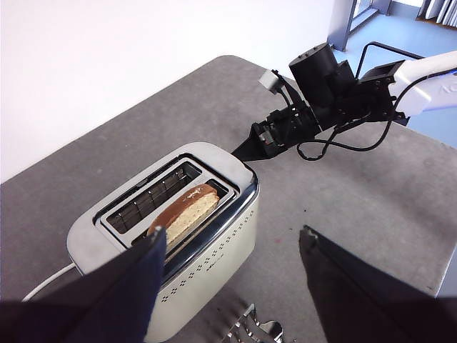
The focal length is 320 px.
Along the gripper's own axes, the toaster at (208, 250) is offset from the fingertips by 1.3 inches to the left, 6.3 inches down and 8.9 inches forward.
The side-to-side move that centers the gripper on the bread at (187, 209) is 2.1 inches to the left.
For the fingertips to be even with the bread at (187, 209), the arm must advance 8.7 inches.
